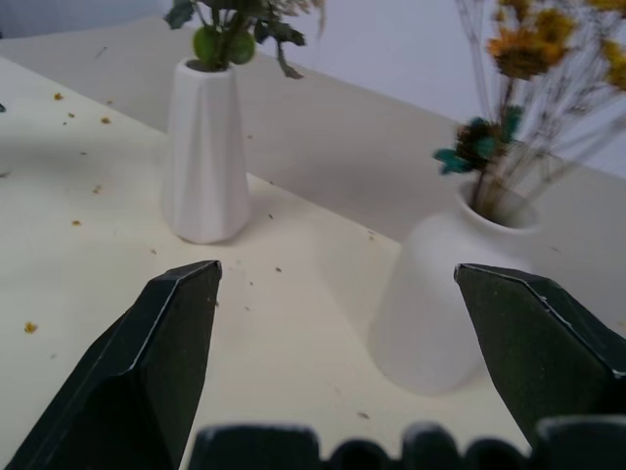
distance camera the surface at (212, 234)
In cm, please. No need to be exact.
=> 34
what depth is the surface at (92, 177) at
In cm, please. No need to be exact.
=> 40
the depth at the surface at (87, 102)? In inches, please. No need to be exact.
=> 21
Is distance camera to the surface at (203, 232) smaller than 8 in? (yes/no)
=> No
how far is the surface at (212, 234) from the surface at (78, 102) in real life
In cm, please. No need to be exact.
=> 34
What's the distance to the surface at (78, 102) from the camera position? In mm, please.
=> 523
